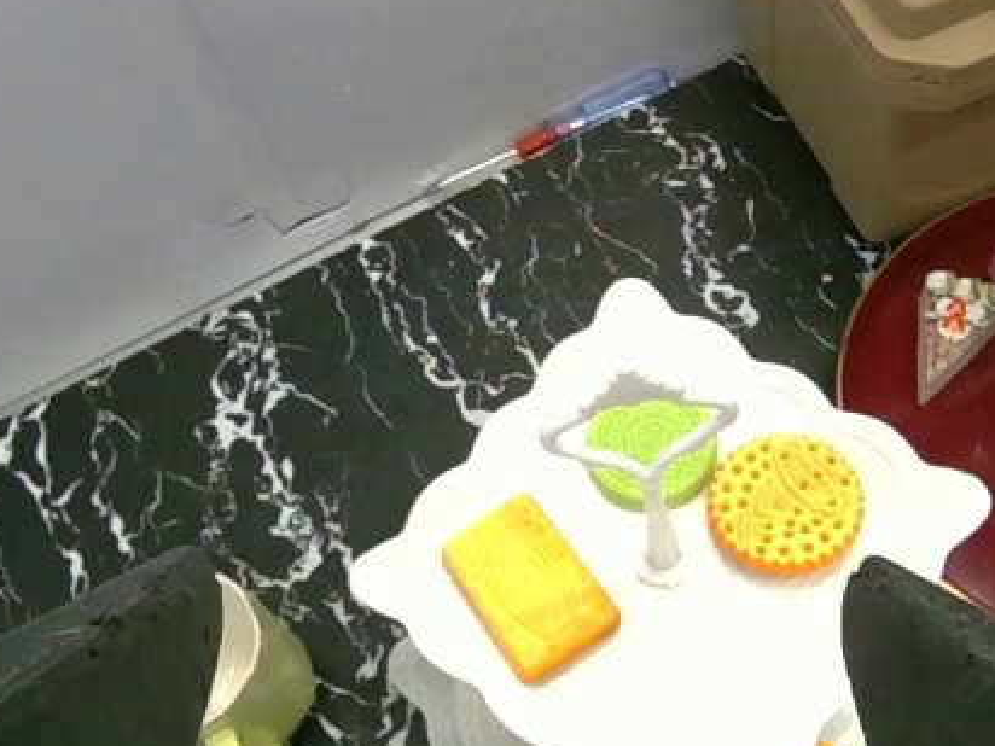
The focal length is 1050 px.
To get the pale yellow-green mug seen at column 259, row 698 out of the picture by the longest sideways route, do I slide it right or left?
right

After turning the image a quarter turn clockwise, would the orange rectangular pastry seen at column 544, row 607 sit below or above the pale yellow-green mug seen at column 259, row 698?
below

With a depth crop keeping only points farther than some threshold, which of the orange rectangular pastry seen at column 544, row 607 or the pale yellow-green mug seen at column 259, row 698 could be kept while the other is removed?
the pale yellow-green mug

